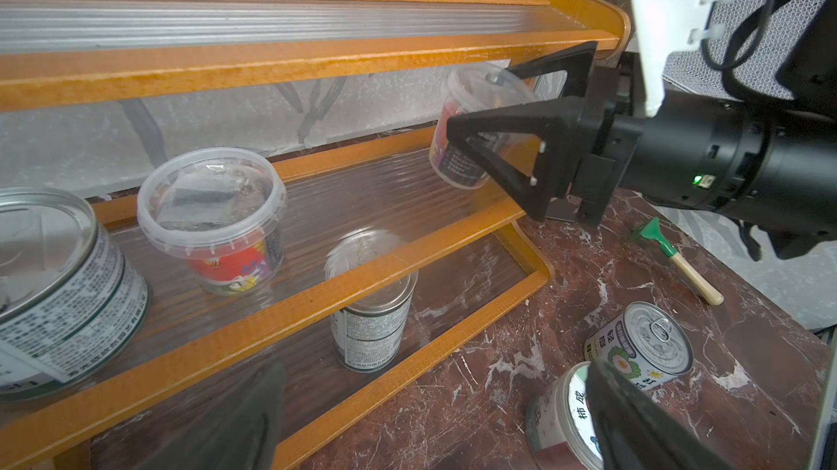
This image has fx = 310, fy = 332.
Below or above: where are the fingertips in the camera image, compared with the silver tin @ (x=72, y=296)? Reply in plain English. The fingertips appear below the silver tin @ (x=72, y=296) in the camera image.
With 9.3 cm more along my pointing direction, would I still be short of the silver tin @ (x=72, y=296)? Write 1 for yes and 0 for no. 0
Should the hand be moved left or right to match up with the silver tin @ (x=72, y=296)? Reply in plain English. To reach the silver tin @ (x=72, y=296), the hand has to go left.
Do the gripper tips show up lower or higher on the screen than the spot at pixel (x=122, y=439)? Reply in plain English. The gripper tips are higher in the camera image.
